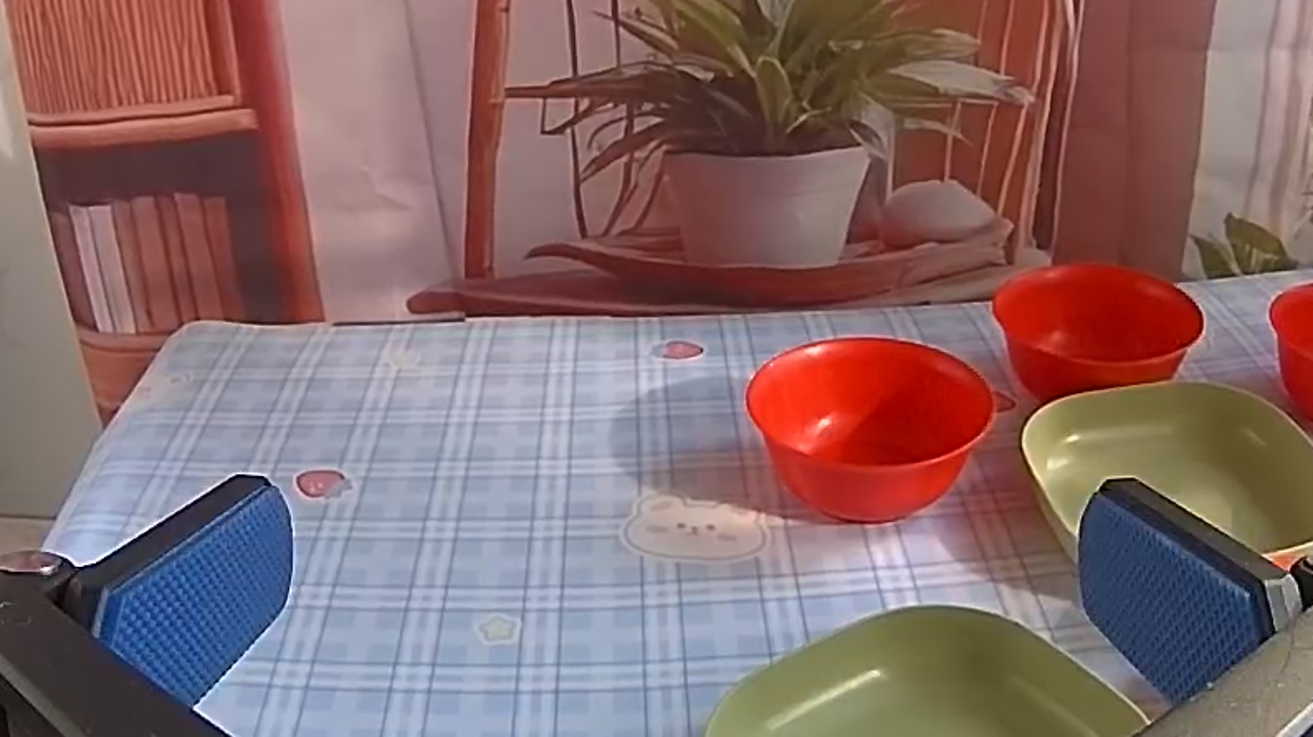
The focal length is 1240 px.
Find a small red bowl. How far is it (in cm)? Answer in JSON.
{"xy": [872, 432], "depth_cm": 64.6}
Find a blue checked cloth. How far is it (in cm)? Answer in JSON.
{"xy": [551, 542], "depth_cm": 58.4}
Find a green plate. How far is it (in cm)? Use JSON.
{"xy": [1212, 446], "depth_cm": 60.6}
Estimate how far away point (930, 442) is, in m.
0.630
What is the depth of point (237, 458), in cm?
65.1
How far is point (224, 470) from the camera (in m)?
0.638
